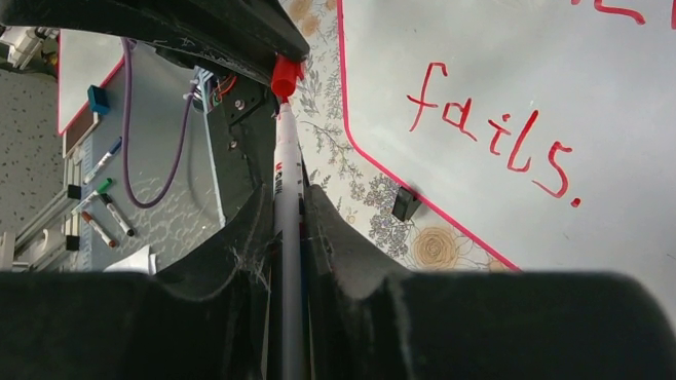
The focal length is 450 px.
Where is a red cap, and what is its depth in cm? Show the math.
Location: (289, 71)
Endpoints: (283, 97), (291, 62)
Span in pixels = sqrt((291 - 283)^2 + (97 - 62)^2) = 36 px
Real span: about 1.7 cm
Depth = focal length * real span / span in pixels = 450 * 1.7 / 36 = 21.2 cm
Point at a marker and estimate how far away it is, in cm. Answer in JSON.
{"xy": [107, 200], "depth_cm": 78.3}
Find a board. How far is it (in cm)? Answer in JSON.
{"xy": [531, 12], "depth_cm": 22.4}
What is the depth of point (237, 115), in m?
0.606
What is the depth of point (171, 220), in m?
0.649
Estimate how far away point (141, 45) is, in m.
0.878
